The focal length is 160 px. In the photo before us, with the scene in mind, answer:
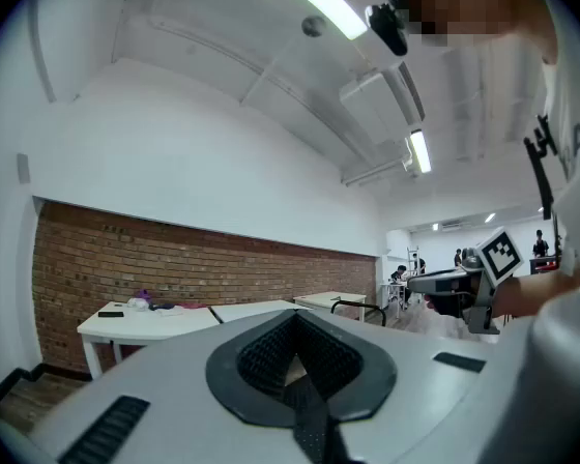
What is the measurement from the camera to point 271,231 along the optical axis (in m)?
1.64

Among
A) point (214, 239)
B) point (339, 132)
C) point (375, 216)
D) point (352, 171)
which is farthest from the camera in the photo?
point (375, 216)

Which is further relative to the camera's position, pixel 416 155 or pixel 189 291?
pixel 416 155

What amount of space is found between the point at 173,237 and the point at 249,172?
0.96m

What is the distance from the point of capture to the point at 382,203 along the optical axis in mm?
3714

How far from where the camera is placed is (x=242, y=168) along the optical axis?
4.966 ft

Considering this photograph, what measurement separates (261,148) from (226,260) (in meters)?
1.31

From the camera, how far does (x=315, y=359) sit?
82 mm

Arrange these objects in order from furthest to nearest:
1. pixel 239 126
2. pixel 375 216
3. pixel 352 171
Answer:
1. pixel 375 216
2. pixel 352 171
3. pixel 239 126

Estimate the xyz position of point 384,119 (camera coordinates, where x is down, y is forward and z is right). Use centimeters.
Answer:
(-128.2, 139.5, 107.0)

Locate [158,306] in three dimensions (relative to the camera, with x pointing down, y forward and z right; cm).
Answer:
(54.7, 89.4, -97.7)

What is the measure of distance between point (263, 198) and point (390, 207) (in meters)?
3.40

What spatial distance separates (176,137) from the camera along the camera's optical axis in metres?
1.09

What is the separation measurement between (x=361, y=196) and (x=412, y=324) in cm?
283.8

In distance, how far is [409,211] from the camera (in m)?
3.14

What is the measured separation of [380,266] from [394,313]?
1173 millimetres

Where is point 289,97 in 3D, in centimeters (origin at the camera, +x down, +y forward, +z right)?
(-164.8, 158.3, -0.7)

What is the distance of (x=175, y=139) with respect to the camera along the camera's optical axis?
1089mm

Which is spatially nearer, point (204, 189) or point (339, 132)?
point (204, 189)

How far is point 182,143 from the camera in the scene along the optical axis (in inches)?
44.50

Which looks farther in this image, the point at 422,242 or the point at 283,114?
the point at 422,242

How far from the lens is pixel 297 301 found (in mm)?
1773

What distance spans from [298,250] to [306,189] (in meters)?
0.84
